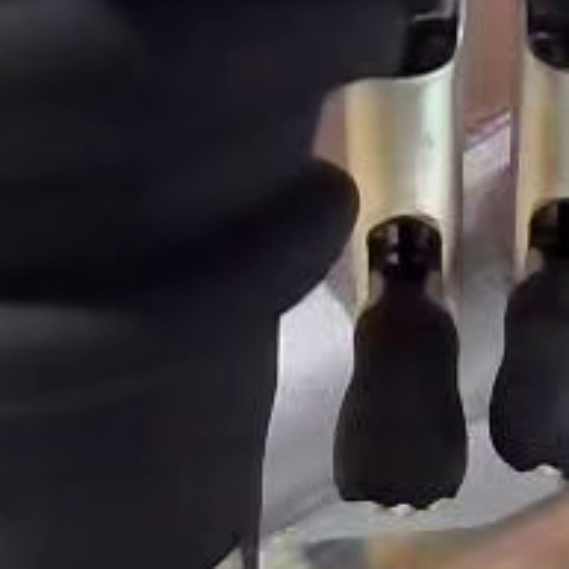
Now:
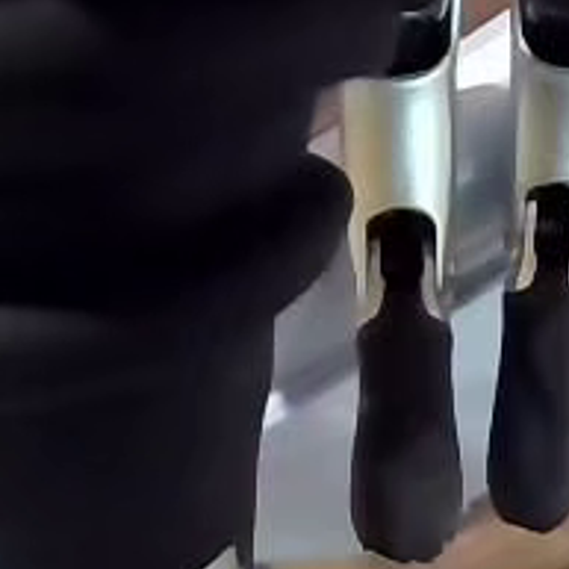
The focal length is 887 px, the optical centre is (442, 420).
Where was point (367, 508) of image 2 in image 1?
moved
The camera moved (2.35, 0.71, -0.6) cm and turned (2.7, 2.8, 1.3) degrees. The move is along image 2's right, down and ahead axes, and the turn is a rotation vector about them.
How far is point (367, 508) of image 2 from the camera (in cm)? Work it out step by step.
Same point in image 1: it moved, so can't triangulate
Depth by eye ~ 13.2 cm
